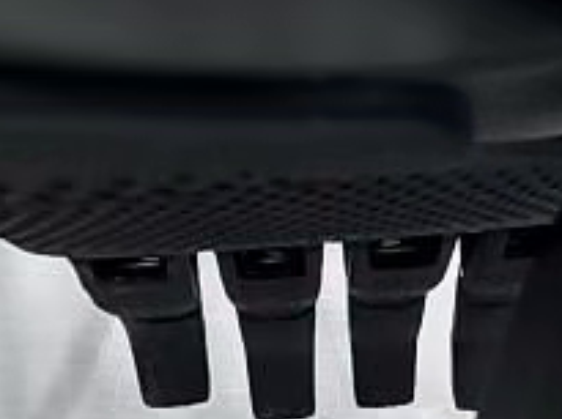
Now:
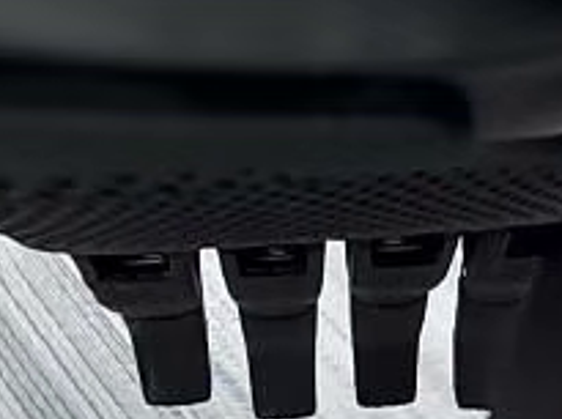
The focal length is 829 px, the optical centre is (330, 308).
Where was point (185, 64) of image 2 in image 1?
on the gripper
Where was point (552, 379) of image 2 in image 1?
on the gripper
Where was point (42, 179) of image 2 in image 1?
on the gripper
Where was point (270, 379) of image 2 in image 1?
on the gripper
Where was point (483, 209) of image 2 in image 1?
on the gripper
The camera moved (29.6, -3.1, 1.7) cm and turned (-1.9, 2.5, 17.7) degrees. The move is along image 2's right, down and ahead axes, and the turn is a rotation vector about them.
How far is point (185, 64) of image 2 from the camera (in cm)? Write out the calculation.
Same point in image 1: it moves with the camera, so can't triangulate
Depth ≈ 6.2 cm
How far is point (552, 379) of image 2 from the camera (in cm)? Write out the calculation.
Same point in image 1: it moves with the camera, so can't triangulate
Depth ≈ 7.6 cm
